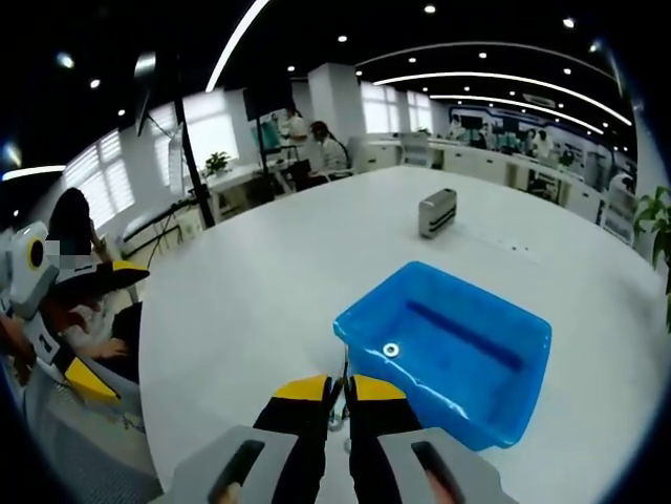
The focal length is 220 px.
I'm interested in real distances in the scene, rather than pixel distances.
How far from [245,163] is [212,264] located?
13.708ft

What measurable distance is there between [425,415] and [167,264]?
59.1 cm

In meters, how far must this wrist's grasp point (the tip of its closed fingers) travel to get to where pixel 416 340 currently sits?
0.108

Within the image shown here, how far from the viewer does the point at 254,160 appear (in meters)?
3.773

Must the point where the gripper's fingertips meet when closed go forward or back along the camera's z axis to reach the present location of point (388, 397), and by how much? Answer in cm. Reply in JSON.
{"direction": "back", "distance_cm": 4.9}

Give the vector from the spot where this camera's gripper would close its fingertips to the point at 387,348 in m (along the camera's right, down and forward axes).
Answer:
(0.043, 0.014, 0.075)

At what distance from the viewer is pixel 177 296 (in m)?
0.316

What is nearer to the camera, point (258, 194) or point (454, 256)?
point (454, 256)

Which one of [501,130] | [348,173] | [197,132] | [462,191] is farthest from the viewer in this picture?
[501,130]

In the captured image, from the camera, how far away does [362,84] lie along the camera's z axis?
3.976 metres

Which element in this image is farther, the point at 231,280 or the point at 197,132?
the point at 197,132

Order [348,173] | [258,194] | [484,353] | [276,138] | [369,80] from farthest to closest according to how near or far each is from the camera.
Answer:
[369,80] > [258,194] > [348,173] > [276,138] > [484,353]

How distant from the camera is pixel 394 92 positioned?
4.506 m

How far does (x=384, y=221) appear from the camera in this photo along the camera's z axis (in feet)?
1.476

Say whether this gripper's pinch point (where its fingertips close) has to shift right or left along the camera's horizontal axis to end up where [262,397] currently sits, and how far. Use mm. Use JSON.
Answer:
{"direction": "left", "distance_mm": 73}

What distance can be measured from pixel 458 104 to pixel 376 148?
166.55 inches

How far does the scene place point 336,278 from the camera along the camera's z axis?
0.307 m

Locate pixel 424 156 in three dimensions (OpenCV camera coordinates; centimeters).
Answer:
(110.0, -143.3, 241.9)

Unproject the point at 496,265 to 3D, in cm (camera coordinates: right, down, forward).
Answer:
(24.8, -0.6, 28.3)

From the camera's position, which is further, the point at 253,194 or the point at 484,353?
the point at 253,194

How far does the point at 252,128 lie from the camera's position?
150.6 centimetres

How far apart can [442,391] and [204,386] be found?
0.761ft

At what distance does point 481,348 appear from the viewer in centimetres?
17.7

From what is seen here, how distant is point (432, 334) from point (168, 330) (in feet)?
1.156

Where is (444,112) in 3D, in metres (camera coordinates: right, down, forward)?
(3.339, -4.923, 5.097)

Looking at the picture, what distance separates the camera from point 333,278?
308 millimetres

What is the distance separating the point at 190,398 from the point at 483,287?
0.377 m
